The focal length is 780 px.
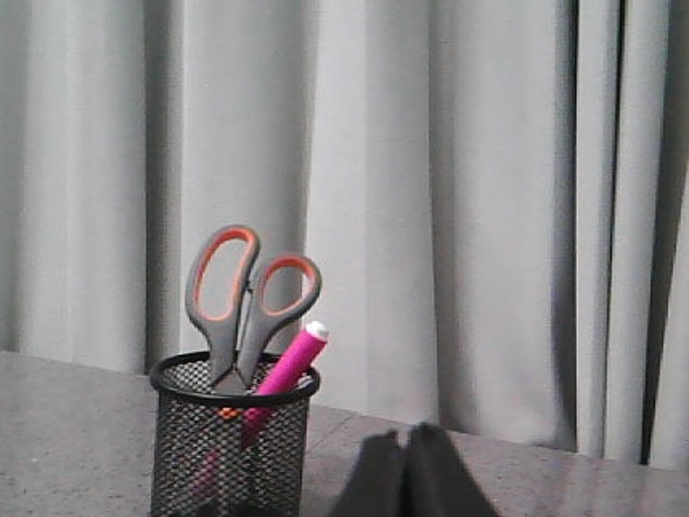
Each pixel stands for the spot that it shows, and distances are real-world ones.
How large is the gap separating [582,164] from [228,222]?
12.19 inches

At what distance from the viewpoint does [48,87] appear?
0.807 meters

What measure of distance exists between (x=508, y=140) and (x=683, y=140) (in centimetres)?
13.7

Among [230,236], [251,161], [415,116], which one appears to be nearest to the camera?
[230,236]

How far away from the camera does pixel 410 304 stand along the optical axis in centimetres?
65.6

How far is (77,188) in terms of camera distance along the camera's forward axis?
0.741 m

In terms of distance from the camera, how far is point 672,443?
2.021 ft

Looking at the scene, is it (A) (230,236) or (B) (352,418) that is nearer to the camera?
(A) (230,236)

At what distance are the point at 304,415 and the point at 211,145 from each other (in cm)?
34.1

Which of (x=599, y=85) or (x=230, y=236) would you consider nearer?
(x=230, y=236)

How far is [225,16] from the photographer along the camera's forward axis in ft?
2.242

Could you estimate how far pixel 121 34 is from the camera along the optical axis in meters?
0.721

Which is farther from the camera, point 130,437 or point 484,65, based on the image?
point 484,65

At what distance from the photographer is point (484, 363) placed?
2.215 feet

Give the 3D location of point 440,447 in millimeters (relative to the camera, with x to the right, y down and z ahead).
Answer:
(13, 25, 103)

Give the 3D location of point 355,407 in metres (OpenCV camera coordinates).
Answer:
(0.010, 0.128, 0.676)

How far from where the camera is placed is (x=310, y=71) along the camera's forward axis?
2.268ft

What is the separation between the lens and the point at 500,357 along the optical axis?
0.668 meters

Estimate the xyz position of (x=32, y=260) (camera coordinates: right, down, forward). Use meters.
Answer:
(-0.313, 0.003, 0.829)

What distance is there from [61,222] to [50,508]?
0.397 metres

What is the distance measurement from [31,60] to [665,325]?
64.5cm

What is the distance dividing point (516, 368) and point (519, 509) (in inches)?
6.89

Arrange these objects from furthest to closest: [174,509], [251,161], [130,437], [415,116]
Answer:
[251,161] → [415,116] → [130,437] → [174,509]
